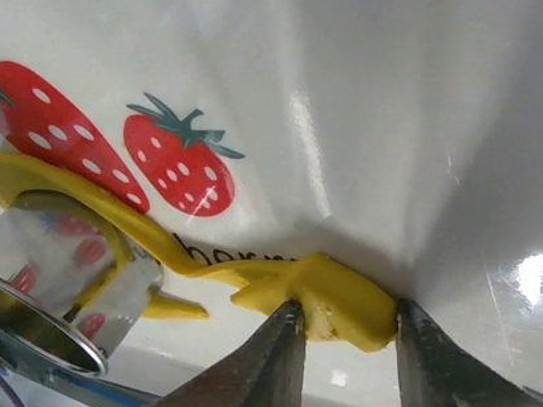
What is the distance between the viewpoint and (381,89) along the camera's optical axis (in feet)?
0.32

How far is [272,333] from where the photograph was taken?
0.373 ft

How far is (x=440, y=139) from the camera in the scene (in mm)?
99

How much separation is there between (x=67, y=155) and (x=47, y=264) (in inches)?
1.29

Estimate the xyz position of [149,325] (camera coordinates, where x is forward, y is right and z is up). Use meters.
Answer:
(0.257, -0.053, -0.054)

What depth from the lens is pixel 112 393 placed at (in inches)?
15.95

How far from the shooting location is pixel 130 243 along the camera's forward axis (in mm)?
190

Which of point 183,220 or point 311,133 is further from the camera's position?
point 183,220

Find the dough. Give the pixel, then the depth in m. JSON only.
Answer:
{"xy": [336, 308], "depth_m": 0.136}

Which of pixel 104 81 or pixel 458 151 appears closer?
pixel 458 151

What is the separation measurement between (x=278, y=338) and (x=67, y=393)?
413mm

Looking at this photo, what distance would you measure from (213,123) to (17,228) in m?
0.09

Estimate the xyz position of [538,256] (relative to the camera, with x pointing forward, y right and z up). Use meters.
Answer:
(0.106, 0.053, -0.010)

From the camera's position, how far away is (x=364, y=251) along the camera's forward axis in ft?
0.44

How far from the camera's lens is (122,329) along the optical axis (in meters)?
0.20

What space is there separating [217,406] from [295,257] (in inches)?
3.04

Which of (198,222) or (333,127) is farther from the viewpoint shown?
(198,222)

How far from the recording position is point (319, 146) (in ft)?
0.38
